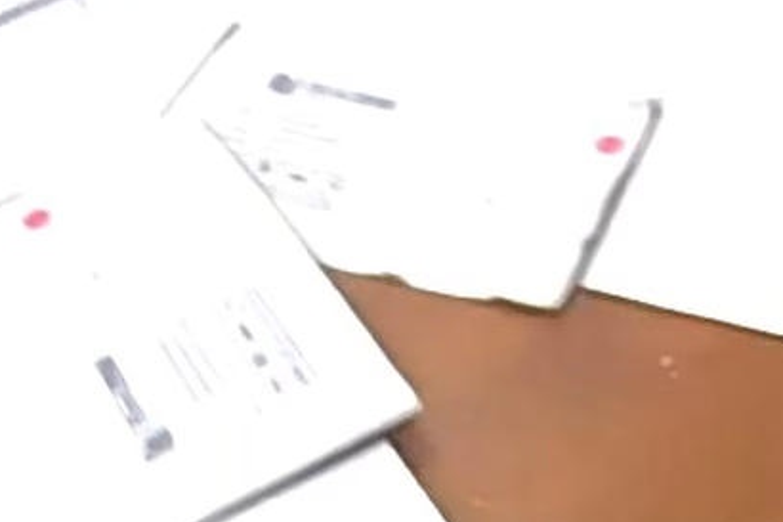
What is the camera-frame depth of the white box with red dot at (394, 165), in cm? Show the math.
Edge pixels: (188, 103), (615, 209)
Physical size across the view: about 23.5 cm
Size in pixels = sqrt((615 - 188)^2 + (209 - 103)^2) = 440 px
Focal length: about 1490 px
Distance = focal length * physical size / size in pixels = 1490 * 23.5 / 440 = 79.6 cm
